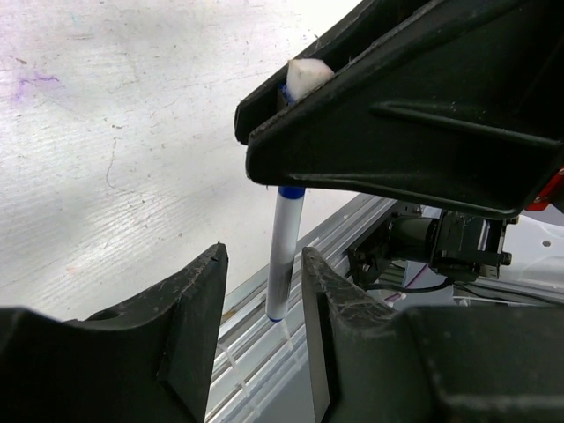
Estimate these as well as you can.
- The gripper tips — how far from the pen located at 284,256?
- around 2.6 centimeters
